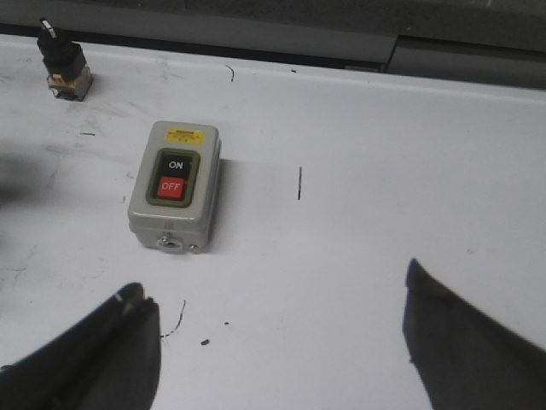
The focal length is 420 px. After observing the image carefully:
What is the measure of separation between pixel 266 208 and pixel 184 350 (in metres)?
0.135

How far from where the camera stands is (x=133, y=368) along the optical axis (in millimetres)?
100

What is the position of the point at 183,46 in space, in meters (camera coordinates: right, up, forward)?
(-0.100, 0.171, 0.486)

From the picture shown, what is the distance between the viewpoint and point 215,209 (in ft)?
1.208

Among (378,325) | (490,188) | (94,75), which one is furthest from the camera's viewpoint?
(94,75)

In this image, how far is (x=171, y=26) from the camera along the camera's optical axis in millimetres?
466

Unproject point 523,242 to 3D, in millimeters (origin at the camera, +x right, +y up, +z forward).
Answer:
(222, -41, 371)

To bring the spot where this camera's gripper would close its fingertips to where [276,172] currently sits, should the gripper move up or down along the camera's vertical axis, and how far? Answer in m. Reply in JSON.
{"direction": "up", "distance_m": 0.054}

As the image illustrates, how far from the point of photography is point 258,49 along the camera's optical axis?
48.4cm

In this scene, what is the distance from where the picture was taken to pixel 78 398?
2.95 inches

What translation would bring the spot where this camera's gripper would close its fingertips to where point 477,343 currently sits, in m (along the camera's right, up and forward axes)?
(0.035, 0.004, -0.038)

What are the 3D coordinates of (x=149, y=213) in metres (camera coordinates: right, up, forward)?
(-0.087, -0.014, 0.304)

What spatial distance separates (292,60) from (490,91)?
0.226 metres

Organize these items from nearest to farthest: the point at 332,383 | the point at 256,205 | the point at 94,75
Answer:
the point at 332,383
the point at 256,205
the point at 94,75

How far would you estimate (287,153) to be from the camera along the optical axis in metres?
0.410

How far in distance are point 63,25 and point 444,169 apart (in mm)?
438

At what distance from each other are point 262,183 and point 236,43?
18.7 cm

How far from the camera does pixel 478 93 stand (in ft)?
1.558

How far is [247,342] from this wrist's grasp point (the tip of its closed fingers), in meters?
0.206

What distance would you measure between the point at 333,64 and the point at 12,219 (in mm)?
363

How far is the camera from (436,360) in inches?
3.77

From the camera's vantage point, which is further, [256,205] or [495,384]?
[256,205]

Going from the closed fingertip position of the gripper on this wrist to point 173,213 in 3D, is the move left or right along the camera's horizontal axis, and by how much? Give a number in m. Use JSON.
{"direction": "left", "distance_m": 0.074}

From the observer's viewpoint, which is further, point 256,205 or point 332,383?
point 256,205

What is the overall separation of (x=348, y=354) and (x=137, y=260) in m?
0.177

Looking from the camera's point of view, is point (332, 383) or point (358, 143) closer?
point (332, 383)

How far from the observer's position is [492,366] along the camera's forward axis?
7.2cm
